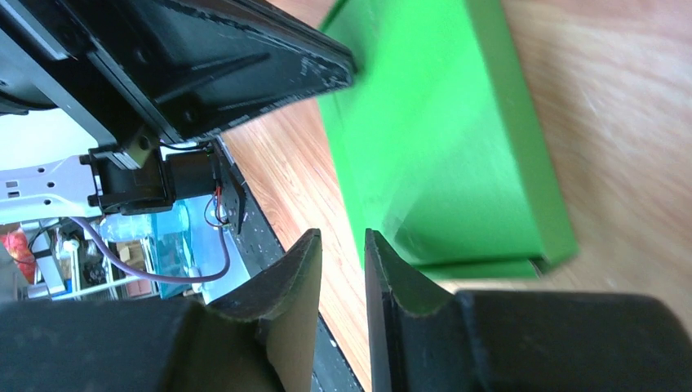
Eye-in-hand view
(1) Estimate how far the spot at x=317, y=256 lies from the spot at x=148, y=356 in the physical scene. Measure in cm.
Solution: About 10.1 centimeters.
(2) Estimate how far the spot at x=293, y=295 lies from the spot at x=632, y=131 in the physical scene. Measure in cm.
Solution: About 10.1 centimeters.
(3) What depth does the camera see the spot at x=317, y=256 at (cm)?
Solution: About 13.1 centimeters.
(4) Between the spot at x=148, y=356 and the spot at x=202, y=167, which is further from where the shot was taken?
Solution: The spot at x=202, y=167.
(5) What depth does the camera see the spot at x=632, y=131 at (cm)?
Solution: About 9.6 centimeters.
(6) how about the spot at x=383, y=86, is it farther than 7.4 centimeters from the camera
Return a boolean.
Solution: True
